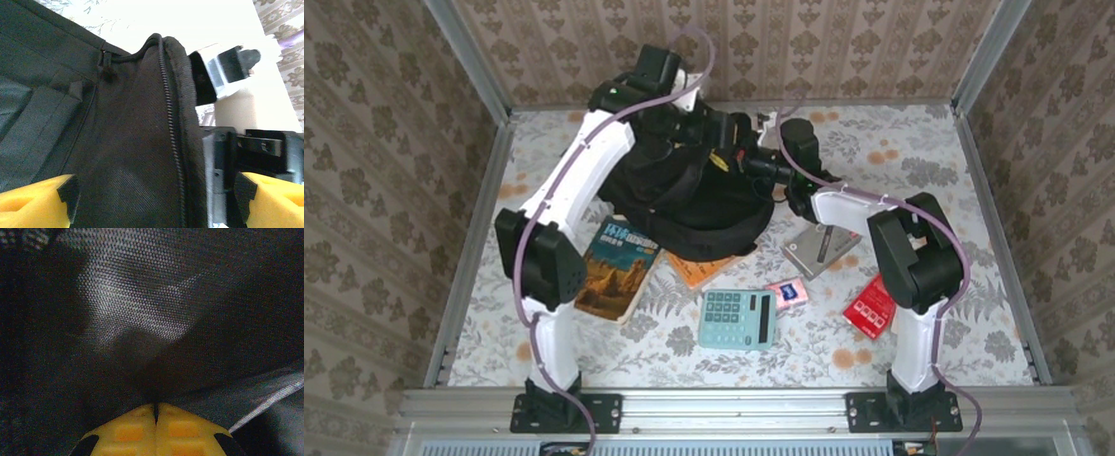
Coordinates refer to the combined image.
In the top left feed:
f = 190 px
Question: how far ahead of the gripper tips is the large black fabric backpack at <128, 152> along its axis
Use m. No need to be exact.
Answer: 0.02 meters.

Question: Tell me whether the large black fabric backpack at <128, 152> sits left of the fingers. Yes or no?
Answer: Yes.

